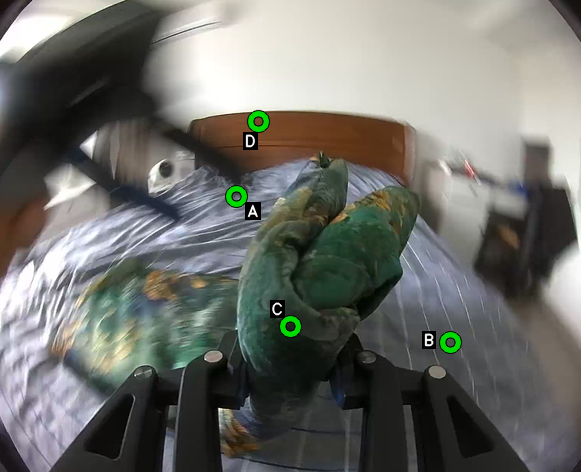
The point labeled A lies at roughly 1.22 metres from the camera.
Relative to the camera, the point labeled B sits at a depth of 0.31 metres.
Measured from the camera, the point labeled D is 1.71 metres away.
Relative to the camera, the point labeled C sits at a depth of 0.07 metres.
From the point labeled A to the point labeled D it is 0.85 metres.
